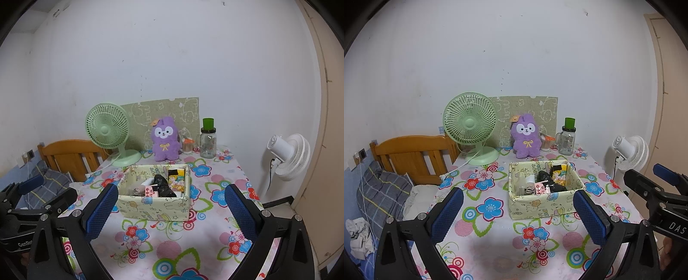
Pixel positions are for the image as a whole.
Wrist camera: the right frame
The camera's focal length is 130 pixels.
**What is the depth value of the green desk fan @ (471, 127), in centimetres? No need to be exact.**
46 centimetres

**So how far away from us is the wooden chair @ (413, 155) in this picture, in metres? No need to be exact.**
0.69 metres

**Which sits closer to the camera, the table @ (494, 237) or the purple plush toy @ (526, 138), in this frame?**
the table

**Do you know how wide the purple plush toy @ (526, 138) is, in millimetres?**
140 millimetres

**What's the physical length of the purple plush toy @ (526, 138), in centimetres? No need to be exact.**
22 centimetres

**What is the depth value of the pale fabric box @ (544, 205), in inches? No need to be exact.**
12 inches

